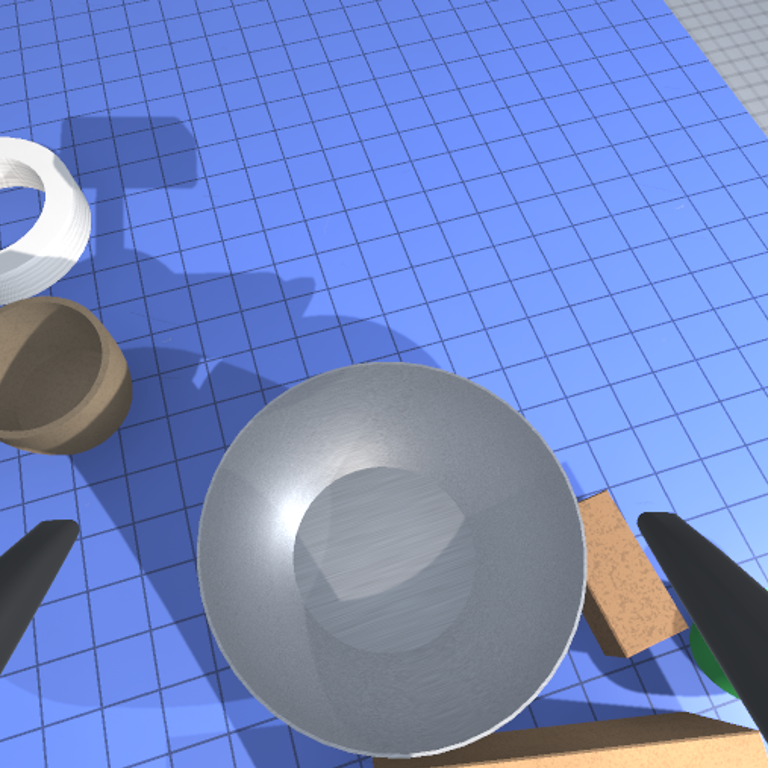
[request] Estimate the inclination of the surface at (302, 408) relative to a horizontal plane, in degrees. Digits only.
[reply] 76
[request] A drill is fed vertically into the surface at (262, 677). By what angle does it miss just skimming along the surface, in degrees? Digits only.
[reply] 13
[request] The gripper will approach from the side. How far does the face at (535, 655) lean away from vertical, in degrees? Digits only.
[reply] 15
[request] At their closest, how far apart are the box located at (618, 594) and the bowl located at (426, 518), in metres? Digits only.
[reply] 0.017
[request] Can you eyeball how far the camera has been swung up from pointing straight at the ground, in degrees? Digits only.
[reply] 25
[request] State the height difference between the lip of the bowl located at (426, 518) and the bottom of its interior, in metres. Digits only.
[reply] 0.060
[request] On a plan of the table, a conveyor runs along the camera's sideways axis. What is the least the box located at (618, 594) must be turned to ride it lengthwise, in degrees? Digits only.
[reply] 66
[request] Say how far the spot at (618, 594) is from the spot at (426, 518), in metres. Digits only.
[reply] 0.092
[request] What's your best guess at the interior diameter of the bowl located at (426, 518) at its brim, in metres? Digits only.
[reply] 0.148
